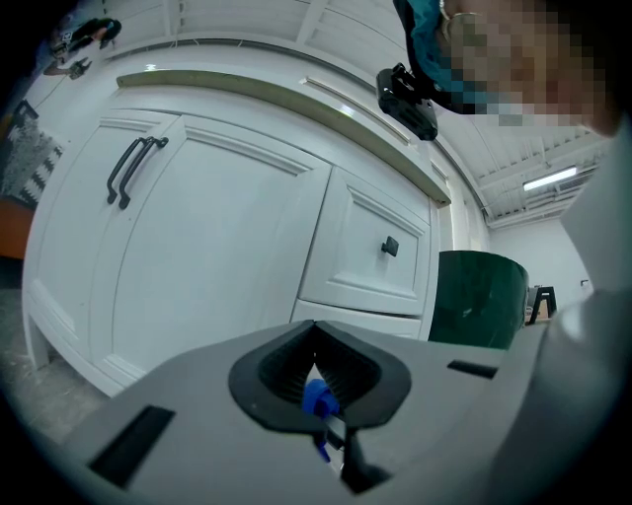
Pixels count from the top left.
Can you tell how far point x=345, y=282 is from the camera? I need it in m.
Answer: 0.218 metres.
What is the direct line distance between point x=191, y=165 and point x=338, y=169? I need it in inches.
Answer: 9.2 inches.
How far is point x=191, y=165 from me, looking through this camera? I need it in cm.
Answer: 16.0 centimetres.
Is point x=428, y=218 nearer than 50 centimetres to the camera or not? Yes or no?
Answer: Yes.
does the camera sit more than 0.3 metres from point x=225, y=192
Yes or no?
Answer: No.
